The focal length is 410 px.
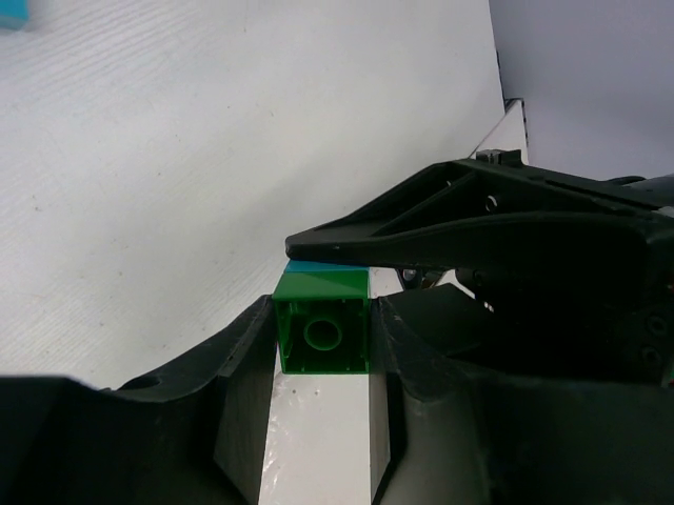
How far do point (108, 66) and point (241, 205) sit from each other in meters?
0.140

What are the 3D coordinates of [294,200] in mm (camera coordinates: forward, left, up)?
(399, 37, 57)

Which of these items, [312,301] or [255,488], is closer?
[255,488]

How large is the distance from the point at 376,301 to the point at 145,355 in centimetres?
25.9

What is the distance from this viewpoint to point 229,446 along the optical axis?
0.083 metres

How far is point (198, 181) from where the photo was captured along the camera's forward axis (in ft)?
1.076

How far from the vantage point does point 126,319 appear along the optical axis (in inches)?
12.28

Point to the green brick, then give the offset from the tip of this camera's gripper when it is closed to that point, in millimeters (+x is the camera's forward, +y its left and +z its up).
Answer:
(321, 335), offset (-8, -2, -9)

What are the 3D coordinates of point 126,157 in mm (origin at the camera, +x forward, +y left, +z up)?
(287, 145, 72)

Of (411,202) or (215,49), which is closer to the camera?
(411,202)

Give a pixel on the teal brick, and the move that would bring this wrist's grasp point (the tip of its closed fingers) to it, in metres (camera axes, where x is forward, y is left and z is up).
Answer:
(321, 269), offset (0.000, -0.002, 0.013)

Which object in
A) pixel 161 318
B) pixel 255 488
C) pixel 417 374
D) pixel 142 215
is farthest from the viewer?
pixel 161 318

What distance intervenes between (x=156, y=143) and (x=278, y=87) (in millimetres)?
121

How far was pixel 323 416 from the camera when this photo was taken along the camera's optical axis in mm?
497

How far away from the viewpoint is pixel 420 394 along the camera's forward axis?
66 mm

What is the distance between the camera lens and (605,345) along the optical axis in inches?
4.86

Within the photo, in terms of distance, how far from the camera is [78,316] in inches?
11.31

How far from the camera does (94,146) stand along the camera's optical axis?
272 millimetres

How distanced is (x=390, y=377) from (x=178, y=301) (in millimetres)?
293
